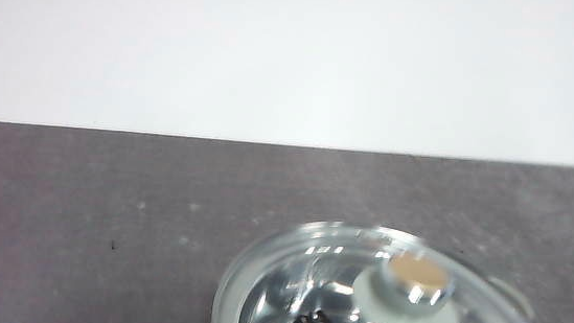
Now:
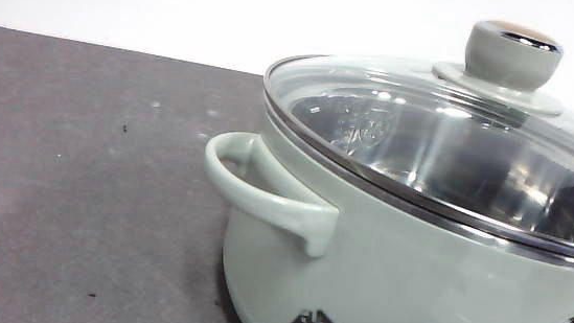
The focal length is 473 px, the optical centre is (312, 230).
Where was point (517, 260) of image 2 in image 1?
out of view
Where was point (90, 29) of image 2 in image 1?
[79, 115]
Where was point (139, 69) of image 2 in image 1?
[127, 158]
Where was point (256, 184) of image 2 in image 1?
out of view
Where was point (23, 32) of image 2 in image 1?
[16, 125]
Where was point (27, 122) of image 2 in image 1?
[26, 253]
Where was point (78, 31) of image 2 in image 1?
[68, 117]
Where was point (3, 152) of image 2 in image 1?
[6, 296]
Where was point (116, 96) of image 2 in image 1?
[105, 201]
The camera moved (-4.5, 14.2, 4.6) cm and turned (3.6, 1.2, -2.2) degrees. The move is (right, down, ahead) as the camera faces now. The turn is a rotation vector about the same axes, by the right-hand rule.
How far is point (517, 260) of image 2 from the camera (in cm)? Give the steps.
Same point in image 1: out of view, so can't triangulate
Depth ≈ 17.5 cm
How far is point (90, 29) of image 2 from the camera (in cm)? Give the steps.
Same point in image 1: (79, 115)
Lens distortion: small
Corrected for the turn = (79, 115) rotated by (-3.6, -1.2, 2.2) degrees = (74, 136)
Disparity in y = 136 − 29 = 107 px
Pixels from centre = 136 − 230 = -94 px
Depth = (focal length × move down − pixels from centre × move ahead) ÷ disparity = (473 × 14.2 − (-94) × 4.6) ÷ 107 = (6716.6 − (-432.4)) ÷ 107 = 7149 ÷ 107 = 66.8 cm
